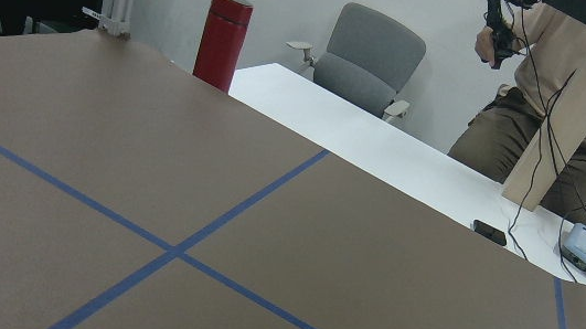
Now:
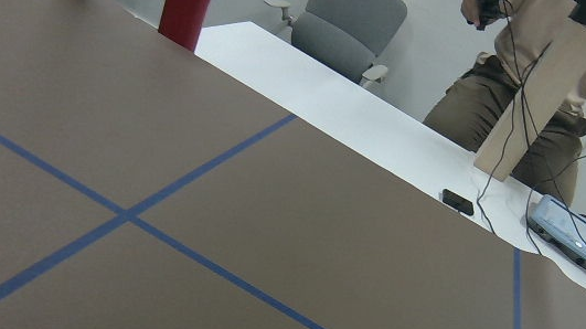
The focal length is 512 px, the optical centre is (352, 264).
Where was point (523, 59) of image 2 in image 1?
[545, 89]
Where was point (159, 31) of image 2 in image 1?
[194, 74]
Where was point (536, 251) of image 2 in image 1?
[573, 280]
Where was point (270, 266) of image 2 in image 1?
[320, 300]
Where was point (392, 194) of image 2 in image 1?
[430, 226]
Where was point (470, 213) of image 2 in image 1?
[503, 243]
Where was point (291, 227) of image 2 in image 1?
[337, 261]
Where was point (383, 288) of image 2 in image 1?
[431, 320]
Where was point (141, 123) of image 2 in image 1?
[188, 161]
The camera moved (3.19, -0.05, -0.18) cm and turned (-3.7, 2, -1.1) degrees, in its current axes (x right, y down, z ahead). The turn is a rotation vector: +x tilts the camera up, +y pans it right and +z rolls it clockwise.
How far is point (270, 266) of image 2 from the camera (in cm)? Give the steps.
Match in image 1: (320, 300)
Lens distortion: small
Without the rotation = (320, 300) rotated by (3.7, -2, 1.1) degrees = (302, 266)
Parallax in x = 302 - 270 = 32 px
Pixels from centre = 302 - 352 = -50 px
Depth = (focal length × move right - pixels from centre × move ahead) / parallax = (512 × 3.19 - (-50) × (-0.18)) / 32 = (1633.28 - 9) / 32 = 1624.28 / 32 = 50.8 cm
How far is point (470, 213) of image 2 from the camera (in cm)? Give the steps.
Match in image 1: (503, 243)
Lens distortion: small
Without the rotation = (503, 243) rotated by (3.7, -2, 1.1) degrees = (485, 213)
Parallax in x = 485 - 470 = 15 px
Pixels from centre = 485 - 352 = 133 px
Depth = (focal length × move right - pixels from centre × move ahead) / parallax = (512 × 3.19 - 133 × (-0.18)) / 15 = (1633.28 - (-23.94)) / 15 = 1657.22 / 15 = 110.5 cm
